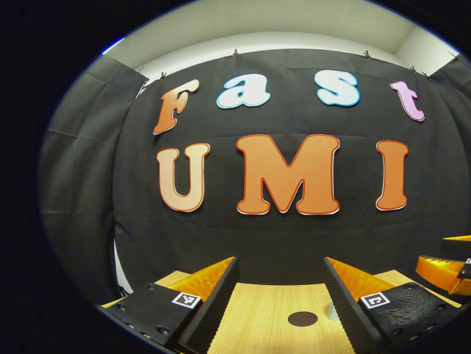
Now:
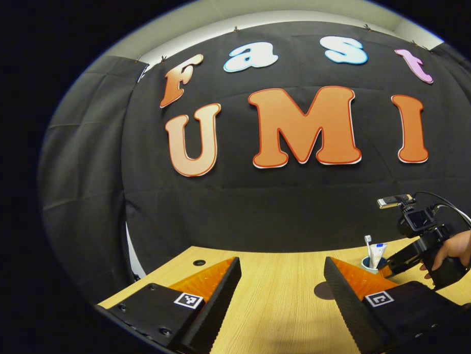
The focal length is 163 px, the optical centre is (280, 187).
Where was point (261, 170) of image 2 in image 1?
[244, 215]
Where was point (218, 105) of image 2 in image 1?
[207, 146]
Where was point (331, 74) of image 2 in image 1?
[320, 119]
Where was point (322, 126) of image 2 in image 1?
[304, 178]
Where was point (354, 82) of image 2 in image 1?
[341, 128]
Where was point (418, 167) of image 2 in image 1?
[395, 213]
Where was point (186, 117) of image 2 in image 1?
[176, 151]
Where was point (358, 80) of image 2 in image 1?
[346, 125]
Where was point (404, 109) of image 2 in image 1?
[388, 156]
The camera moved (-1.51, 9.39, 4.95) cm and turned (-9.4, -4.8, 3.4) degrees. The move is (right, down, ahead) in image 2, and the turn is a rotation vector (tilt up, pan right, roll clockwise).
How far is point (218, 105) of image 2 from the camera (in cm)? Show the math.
Match in image 1: (207, 146)
Lens distortion: too large to triangulate
Estimated depth ~ 55.7 cm
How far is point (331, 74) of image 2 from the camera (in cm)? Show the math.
Match in image 1: (320, 119)
Lens distortion: too large to triangulate
Estimated depth ~ 46.8 cm
